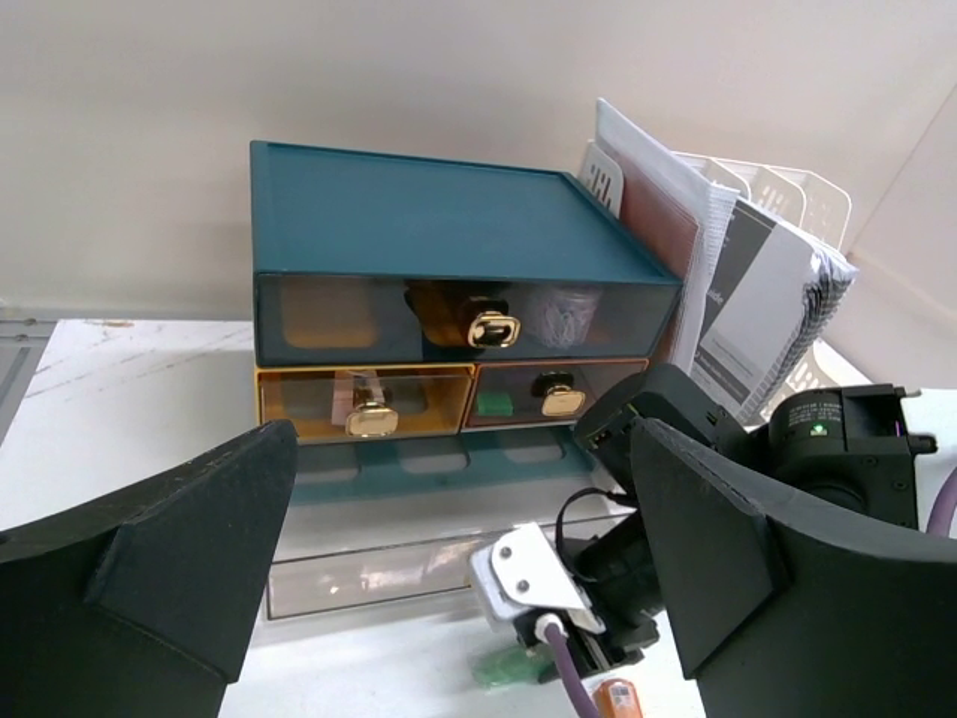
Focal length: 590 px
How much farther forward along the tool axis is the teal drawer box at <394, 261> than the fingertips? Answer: roughly 23.0 cm
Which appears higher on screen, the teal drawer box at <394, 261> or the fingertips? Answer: the teal drawer box at <394, 261>
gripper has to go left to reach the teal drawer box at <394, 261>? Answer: yes
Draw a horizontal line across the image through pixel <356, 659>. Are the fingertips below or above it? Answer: above
